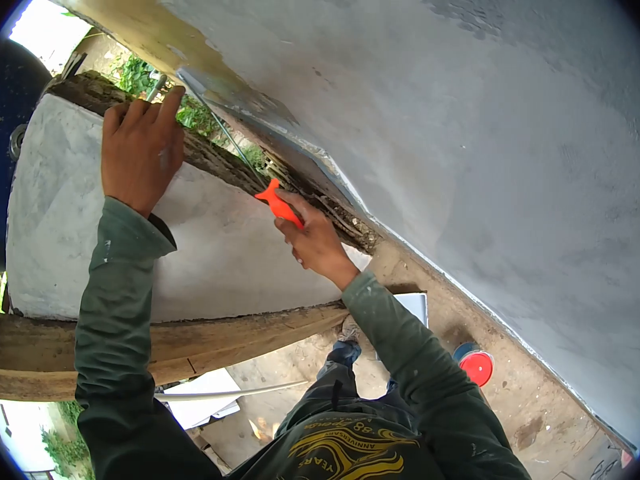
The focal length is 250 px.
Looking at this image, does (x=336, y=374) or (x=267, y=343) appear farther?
(x=336, y=374)

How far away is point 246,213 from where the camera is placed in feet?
1.39

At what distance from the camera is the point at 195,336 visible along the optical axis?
0.41 m

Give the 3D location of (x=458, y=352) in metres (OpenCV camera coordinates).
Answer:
(0.679, 0.555, 0.986)

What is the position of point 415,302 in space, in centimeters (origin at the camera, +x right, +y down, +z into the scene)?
(46.2, 30.0, 110.6)

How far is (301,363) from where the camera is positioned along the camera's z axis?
4.241 ft

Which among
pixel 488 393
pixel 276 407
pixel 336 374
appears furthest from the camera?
pixel 276 407

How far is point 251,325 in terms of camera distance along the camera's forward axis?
57.9cm

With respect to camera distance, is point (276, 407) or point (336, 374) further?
point (276, 407)

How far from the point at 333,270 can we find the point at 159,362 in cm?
32.2

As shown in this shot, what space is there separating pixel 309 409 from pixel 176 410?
1.30m

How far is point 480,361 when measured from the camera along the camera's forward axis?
81.1 cm

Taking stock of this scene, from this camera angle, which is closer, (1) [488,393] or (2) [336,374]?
(2) [336,374]

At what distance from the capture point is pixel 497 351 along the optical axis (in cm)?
93.6

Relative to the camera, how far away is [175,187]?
284mm

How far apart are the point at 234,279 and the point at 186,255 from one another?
0.15 meters

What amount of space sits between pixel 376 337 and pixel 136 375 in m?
0.33

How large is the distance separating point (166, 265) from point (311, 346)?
3.744ft

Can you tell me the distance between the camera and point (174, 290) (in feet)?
1.23

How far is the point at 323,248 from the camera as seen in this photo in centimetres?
33.7

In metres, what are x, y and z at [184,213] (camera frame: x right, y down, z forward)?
(-0.198, -0.039, 0.319)

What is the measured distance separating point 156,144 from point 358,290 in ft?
0.98

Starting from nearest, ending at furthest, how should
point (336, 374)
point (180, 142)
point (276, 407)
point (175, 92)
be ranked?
point (175, 92), point (180, 142), point (336, 374), point (276, 407)
